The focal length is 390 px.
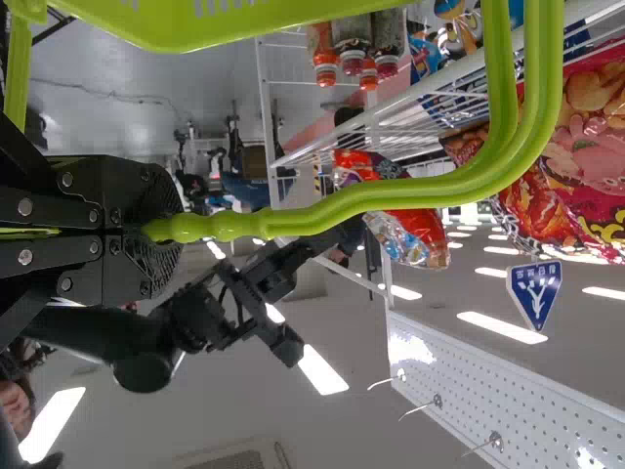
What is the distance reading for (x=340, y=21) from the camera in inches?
25.59

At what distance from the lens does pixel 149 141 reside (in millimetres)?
4311

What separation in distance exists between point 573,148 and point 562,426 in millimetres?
387

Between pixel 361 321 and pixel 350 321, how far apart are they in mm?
133

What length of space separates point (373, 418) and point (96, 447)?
207.4 cm

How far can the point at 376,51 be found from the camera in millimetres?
694

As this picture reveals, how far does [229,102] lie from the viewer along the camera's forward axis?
3.40 m

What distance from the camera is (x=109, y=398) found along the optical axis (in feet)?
10.88

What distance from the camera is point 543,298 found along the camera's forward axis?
2.62m

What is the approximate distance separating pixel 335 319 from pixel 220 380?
151.5 cm

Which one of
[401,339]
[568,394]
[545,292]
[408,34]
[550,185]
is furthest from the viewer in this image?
[545,292]

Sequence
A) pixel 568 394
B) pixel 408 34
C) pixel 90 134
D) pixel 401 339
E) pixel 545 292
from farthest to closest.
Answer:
pixel 90 134 → pixel 545 292 → pixel 401 339 → pixel 408 34 → pixel 568 394

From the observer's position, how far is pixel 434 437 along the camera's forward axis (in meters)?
2.70

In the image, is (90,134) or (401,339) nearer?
(401,339)

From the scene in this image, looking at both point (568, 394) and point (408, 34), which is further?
point (408, 34)

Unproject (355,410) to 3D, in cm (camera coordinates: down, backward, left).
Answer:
(141.9, -300.6, -34.7)

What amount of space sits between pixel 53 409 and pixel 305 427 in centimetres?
219.6

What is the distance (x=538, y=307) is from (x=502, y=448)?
2.37m

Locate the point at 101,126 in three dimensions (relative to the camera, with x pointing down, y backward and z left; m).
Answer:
(-1.000, -3.651, 2.021)

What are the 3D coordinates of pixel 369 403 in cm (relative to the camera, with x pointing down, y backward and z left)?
(139.1, -308.2, -46.6)

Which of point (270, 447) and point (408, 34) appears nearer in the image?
point (408, 34)

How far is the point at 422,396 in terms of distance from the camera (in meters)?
0.79

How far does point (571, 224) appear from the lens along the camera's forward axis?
1.244 ft
